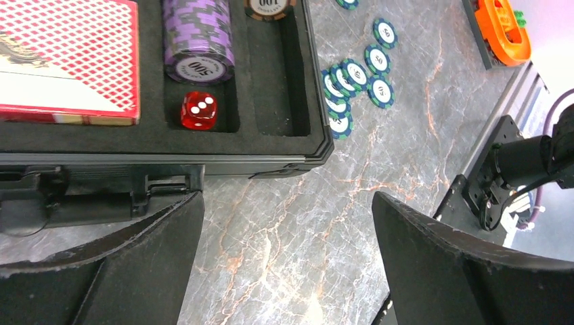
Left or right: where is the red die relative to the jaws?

Left, judging by the image.

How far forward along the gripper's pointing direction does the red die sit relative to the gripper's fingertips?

2.0 in or so.

